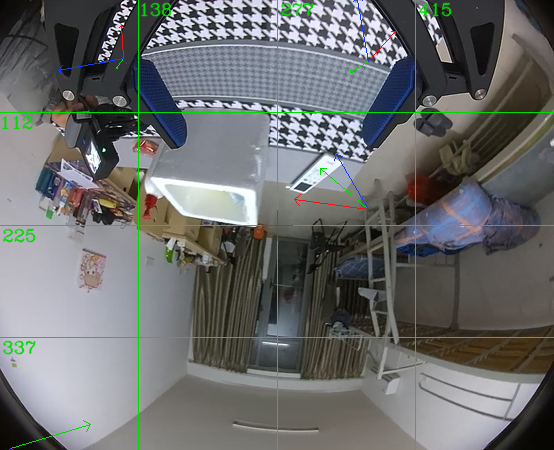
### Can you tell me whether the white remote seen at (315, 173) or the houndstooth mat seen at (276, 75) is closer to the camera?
the houndstooth mat

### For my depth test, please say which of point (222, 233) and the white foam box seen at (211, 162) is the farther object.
point (222, 233)

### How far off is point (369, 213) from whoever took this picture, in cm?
approximately 255 centimetres

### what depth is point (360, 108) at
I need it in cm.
approximately 31 centimetres

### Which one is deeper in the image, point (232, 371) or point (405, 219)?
point (232, 371)

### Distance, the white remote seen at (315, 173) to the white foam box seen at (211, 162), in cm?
approximately 27 centimetres

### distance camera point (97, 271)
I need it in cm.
approximately 124 centimetres

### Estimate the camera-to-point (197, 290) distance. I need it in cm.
approximately 357 centimetres

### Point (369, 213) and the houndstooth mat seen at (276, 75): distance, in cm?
approximately 258 centimetres

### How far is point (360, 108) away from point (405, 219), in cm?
approximately 226 centimetres

